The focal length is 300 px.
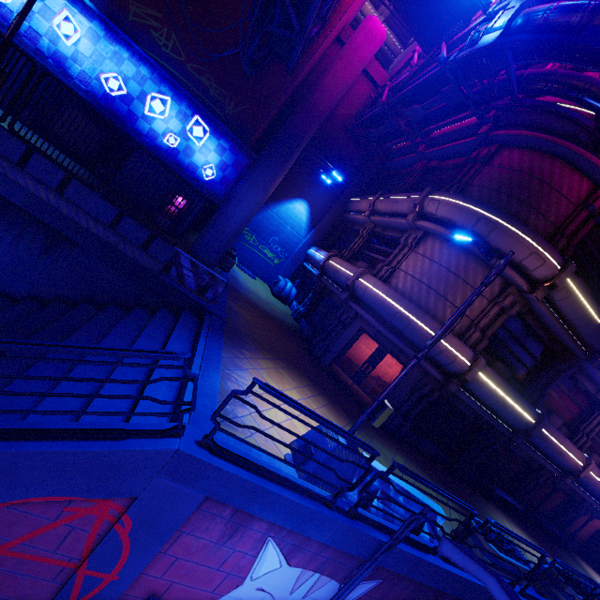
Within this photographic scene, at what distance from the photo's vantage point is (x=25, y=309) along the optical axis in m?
8.20

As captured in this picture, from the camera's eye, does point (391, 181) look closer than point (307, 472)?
No

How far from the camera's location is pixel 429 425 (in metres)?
13.7

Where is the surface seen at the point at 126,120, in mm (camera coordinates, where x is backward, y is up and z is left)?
(-13258, 7934, 7685)

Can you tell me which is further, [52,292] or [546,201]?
[546,201]

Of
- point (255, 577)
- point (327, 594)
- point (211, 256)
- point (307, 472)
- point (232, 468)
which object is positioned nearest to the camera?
point (232, 468)

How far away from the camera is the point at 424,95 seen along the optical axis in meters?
13.8

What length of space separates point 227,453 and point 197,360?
2.90 meters

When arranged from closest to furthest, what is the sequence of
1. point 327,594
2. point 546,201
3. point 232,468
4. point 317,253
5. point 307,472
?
point 232,468 → point 307,472 → point 327,594 → point 546,201 → point 317,253

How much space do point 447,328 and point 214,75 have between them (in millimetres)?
15375

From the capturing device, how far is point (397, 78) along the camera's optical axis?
18906mm

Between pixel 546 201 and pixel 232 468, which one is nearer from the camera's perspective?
pixel 232 468

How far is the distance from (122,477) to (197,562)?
238cm

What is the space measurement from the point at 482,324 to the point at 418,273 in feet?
10.4

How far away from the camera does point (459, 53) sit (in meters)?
10.6

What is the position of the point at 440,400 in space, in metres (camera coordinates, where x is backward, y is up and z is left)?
(-13.34, -4.48, -6.23)

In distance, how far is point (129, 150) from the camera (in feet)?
48.3

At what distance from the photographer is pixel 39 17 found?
11.7 meters

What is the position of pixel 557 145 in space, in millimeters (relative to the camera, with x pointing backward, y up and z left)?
(-11062, 5687, -9490)

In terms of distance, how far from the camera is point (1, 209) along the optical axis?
26.4 ft

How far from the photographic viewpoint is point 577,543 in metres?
18.8

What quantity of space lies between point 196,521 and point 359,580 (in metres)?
2.81

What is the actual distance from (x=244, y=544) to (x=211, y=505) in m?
1.08
